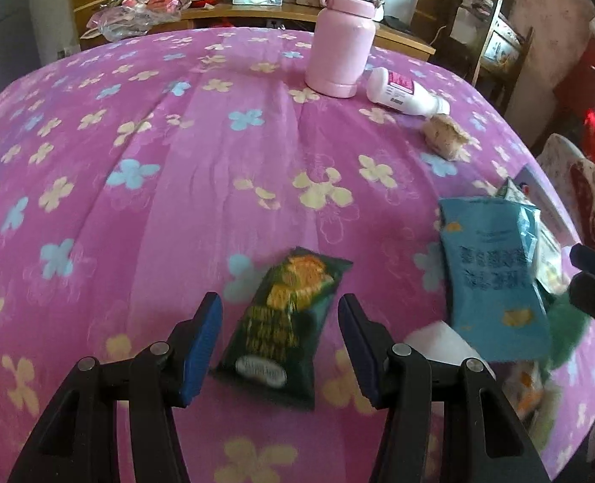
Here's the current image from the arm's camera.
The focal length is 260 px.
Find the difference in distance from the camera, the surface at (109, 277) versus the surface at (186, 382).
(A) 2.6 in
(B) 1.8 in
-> A
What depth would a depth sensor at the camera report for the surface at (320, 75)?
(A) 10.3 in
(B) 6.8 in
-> A
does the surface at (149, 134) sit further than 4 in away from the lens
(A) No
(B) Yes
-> B
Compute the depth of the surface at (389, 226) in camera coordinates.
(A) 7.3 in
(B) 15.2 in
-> A
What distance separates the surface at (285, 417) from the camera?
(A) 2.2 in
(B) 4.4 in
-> B
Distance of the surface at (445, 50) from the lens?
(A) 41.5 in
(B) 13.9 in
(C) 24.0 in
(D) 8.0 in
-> A
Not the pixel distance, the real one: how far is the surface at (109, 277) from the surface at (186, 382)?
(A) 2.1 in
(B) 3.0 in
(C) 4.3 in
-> C
